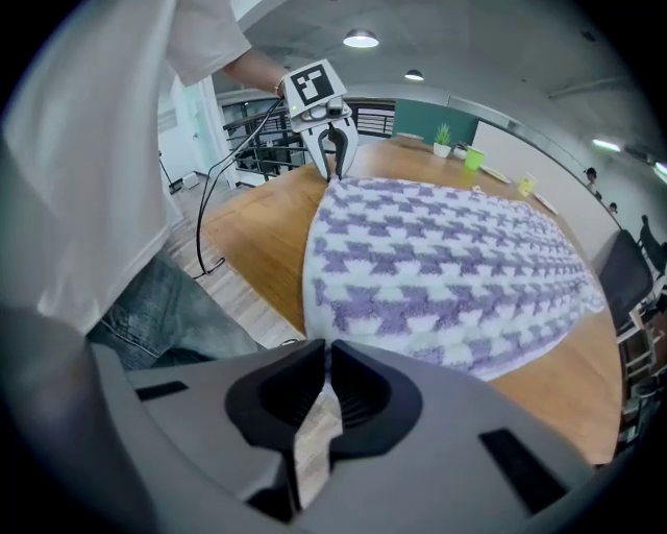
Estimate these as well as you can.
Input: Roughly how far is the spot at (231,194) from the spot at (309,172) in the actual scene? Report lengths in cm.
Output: 261.7 centimetres
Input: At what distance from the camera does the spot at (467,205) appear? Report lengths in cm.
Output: 22.4 centimetres
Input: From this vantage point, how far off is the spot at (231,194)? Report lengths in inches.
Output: 86.7 inches
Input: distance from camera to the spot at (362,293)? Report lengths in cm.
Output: 13.2 centimetres
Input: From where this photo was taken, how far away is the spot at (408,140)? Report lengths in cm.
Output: 51.2 centimetres
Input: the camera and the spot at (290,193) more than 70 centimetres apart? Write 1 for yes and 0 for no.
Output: 0
